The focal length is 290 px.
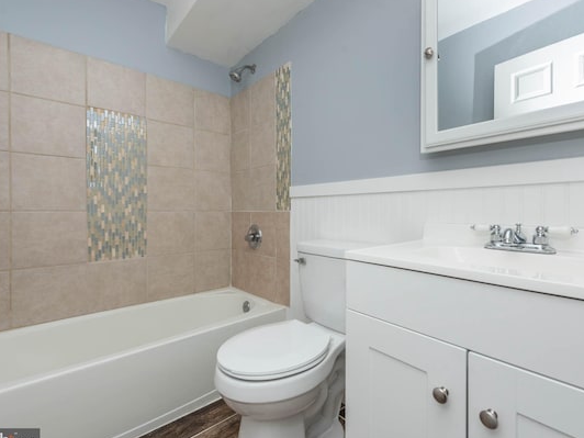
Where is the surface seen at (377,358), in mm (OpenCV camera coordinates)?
(240, 389, 794)

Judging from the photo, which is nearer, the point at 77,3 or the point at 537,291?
the point at 537,291

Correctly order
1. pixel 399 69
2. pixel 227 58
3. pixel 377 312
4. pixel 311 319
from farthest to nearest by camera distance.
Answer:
pixel 227 58, pixel 311 319, pixel 399 69, pixel 377 312

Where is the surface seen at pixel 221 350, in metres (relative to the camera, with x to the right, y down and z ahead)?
(-0.25, 0.48, 1.09)

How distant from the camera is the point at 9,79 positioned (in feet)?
5.08

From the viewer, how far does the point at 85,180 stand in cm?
175

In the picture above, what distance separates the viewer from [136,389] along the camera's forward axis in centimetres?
130

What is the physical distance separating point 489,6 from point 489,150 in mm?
494

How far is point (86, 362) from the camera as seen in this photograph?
122 cm

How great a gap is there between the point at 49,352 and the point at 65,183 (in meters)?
0.89

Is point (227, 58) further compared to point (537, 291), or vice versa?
point (227, 58)

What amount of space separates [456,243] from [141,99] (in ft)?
6.46

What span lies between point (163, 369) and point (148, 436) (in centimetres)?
27

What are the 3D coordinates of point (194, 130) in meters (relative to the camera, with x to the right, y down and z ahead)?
(-0.68, -0.63, 2.13)

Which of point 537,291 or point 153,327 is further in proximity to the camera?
point 153,327

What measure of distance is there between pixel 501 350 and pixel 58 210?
2.04m

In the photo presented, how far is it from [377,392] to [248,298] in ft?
4.43

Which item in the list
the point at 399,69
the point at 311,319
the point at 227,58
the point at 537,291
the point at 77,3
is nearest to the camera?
the point at 537,291

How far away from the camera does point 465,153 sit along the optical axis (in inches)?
39.2

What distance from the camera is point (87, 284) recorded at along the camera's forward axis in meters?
1.76

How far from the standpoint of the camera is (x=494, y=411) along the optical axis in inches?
21.9

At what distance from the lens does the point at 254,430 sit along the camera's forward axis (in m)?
1.06

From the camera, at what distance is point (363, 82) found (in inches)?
53.0
